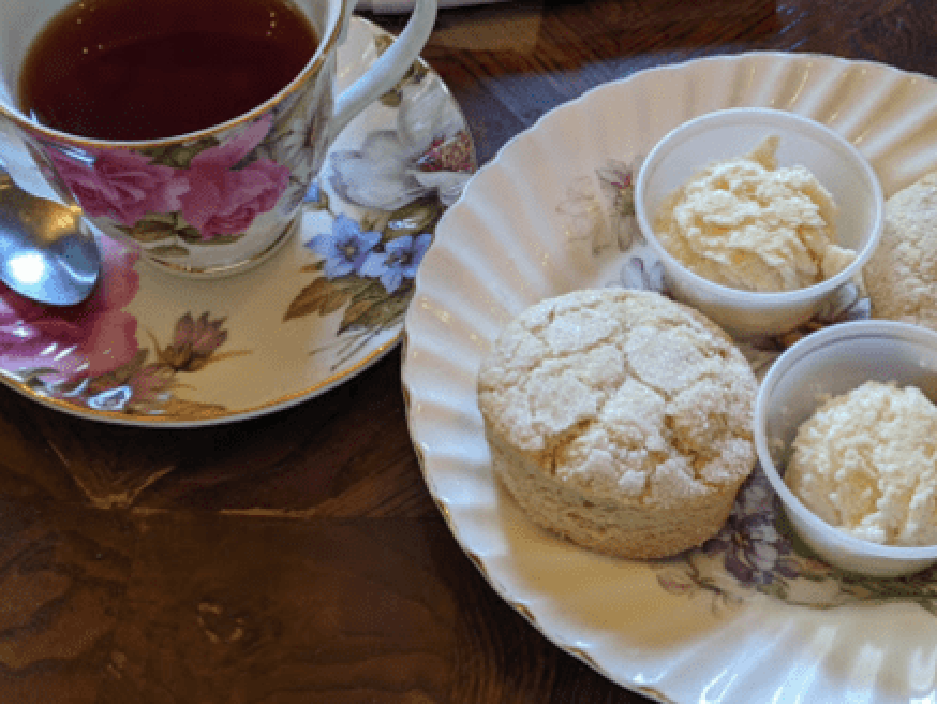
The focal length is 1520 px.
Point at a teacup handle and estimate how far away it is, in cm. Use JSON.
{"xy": [404, 44], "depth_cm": 37.6}
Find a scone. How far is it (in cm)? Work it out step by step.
Location: (620, 419)
Edges: (500, 335), (732, 501)
Size in the image = √((732 − 500)² + (501 − 335)²) = 285 px
True size ≈ 6.2 cm
Distance = focal length × true size / size in the image = 1520 × 6.2 / 285 = 33.1 cm
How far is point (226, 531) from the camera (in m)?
0.34
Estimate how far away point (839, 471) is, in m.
0.33
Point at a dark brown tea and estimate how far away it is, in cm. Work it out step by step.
Location: (164, 54)
Edges: (20, 84), (311, 26)
Size in the image = √((311 − 20)² + (84 − 26)²) = 297 px
True size ≈ 7.1 cm
Distance = focal length × true size / size in the image = 1520 × 7.1 / 297 = 36.3 cm
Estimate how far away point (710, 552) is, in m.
0.34
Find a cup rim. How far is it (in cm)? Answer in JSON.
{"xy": [897, 335], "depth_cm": 35.4}
